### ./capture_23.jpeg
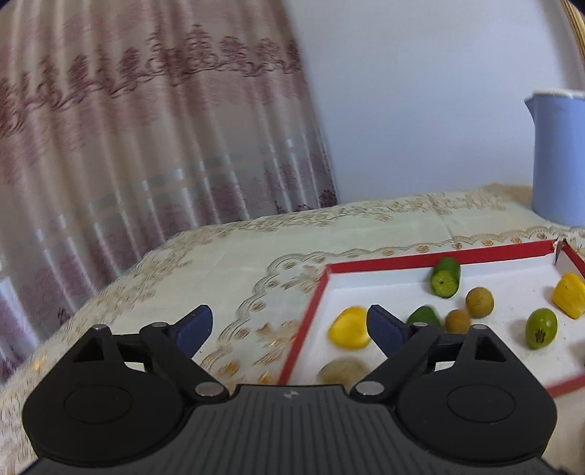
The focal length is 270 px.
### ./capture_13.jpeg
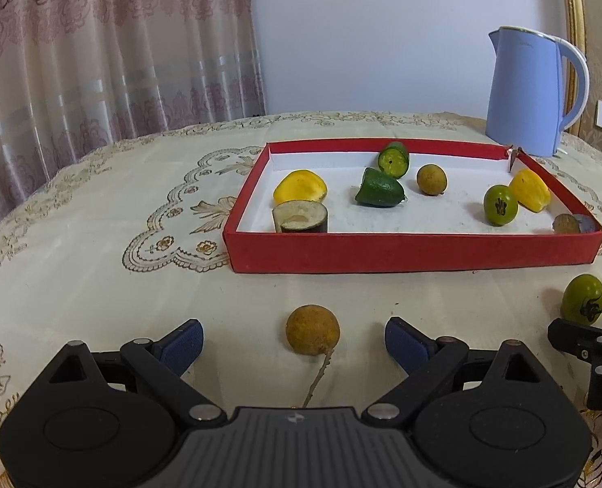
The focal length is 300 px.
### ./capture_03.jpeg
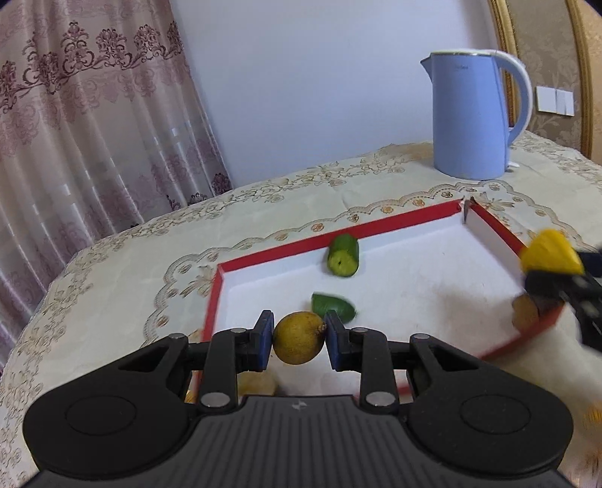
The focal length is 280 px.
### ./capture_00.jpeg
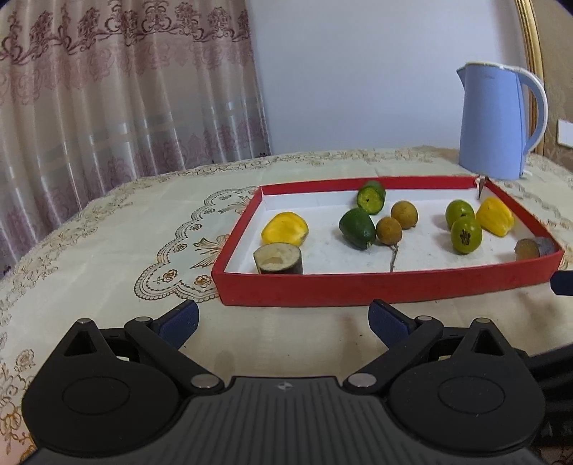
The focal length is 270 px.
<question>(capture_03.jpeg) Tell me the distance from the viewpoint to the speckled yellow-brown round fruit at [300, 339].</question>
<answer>About 5.1 inches</answer>
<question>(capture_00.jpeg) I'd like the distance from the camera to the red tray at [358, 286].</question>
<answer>About 6.9 inches</answer>
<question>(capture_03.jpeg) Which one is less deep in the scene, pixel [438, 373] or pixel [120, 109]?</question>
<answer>Pixel [438, 373]</answer>
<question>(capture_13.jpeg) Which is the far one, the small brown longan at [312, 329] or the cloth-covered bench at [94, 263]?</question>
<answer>The cloth-covered bench</answer>
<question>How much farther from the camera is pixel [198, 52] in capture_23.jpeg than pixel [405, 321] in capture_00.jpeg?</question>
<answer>27.0 inches</answer>
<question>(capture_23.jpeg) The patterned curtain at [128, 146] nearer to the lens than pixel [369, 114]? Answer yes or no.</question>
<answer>Yes</answer>
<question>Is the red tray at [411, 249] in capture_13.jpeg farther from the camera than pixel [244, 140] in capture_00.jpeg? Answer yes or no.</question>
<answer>No</answer>
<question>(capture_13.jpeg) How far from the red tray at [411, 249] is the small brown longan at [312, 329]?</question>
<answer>About 3.3 inches</answer>
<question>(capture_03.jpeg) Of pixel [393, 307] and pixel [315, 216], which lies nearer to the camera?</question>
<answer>Pixel [393, 307]</answer>
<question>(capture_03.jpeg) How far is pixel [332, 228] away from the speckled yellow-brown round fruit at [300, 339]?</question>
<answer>About 10.6 inches</answer>
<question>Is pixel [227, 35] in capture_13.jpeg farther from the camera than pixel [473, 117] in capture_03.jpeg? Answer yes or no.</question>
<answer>Yes</answer>
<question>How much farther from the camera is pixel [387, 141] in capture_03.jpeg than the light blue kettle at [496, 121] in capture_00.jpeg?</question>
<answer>30.0 inches</answer>
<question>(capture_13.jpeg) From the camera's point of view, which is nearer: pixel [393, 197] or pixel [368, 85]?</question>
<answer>Pixel [393, 197]</answer>
